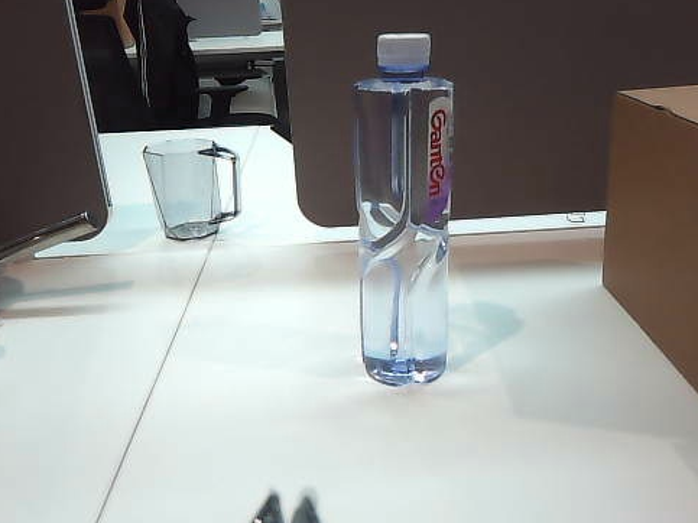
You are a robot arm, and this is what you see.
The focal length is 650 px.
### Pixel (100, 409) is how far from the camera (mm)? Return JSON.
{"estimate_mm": 458}

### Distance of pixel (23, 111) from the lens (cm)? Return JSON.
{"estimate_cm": 66}

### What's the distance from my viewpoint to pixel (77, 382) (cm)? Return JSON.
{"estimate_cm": 49}

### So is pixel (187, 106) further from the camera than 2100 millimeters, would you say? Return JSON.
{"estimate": true}

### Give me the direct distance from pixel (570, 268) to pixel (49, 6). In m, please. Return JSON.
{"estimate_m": 0.56}

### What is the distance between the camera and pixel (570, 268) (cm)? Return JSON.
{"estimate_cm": 65}

